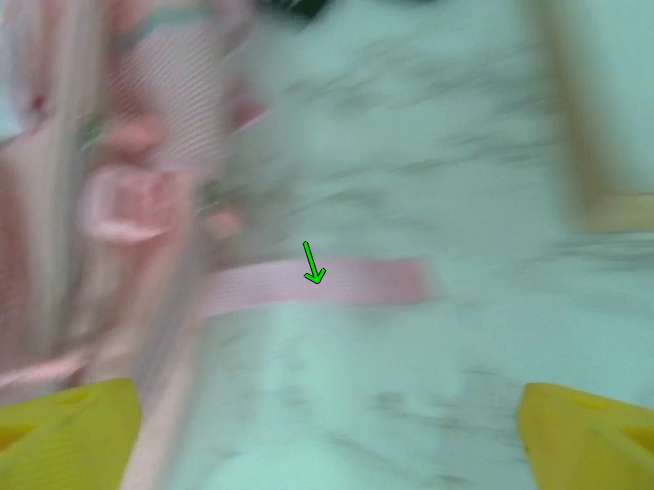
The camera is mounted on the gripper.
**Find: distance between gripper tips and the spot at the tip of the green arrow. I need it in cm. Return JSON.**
{"estimate_cm": 14.9}

